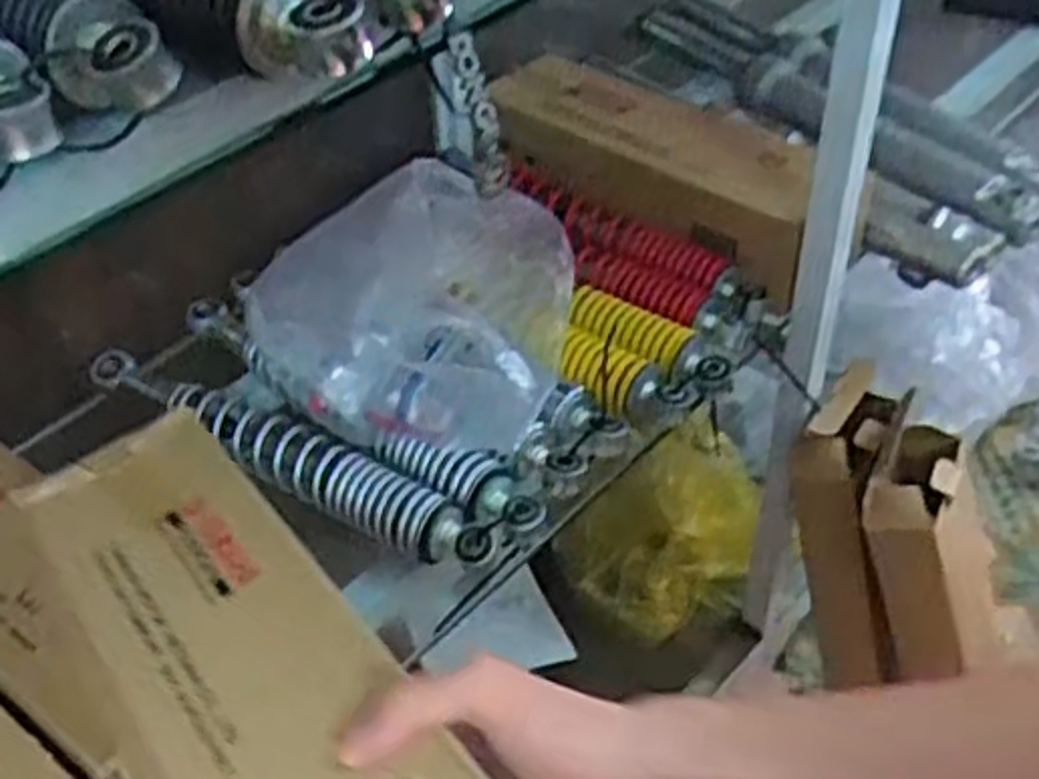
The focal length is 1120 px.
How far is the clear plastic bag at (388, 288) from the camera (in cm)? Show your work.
Endpoints: (243, 307), (570, 307)
Actual span ~ 22.3 cm
Span in the image = 570 - 243 = 327 px
Depth = focal length * actual span / span in the image = 1120 * 22.3 / 327 = 76.4 cm
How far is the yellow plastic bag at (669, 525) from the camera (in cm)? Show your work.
Endpoints: (580, 599), (742, 455)
Actual span ~ 21.9 cm
Span in the image = sqrt((742 - 580)**2 + (599 - 455)**2) = 217 px
Depth = focal length * actual span / span in the image = 1120 * 21.9 / 217 = 113.0 cm
